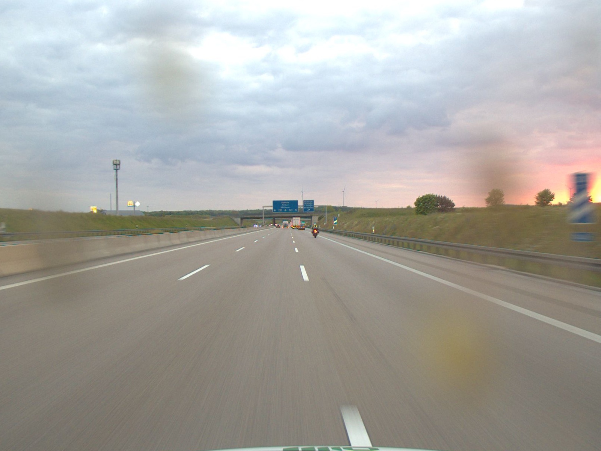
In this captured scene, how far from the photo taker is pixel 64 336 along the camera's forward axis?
27.2 feet

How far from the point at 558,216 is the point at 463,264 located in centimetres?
553

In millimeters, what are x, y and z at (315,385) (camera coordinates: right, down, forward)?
(147, 1469, 5847)

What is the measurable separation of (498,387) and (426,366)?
1022 millimetres

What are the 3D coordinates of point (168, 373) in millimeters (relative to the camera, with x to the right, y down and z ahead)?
(-1355, 1448, 6225)

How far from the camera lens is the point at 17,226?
68.1 m

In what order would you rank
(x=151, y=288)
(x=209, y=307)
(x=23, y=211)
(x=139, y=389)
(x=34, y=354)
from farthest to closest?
(x=23, y=211)
(x=151, y=288)
(x=209, y=307)
(x=34, y=354)
(x=139, y=389)

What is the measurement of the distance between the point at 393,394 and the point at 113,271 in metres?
15.3

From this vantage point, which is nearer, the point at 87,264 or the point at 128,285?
the point at 128,285

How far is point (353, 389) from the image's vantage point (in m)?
5.67

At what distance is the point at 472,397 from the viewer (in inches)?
218

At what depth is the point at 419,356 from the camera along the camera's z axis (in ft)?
23.7

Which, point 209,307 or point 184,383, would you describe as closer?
point 184,383

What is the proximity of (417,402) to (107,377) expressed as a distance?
10.0 feet

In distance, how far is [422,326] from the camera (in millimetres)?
9382

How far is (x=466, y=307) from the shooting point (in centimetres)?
1152

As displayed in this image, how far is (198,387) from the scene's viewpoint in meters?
5.73

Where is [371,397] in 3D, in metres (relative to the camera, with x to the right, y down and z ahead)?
(0.64, 1.48, 5.48)

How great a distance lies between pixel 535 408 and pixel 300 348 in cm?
318

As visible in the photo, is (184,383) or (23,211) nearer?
(184,383)

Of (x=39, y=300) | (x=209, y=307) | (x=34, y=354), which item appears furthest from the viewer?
(x=39, y=300)

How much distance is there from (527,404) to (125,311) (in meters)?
7.37

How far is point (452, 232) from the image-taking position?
41258mm
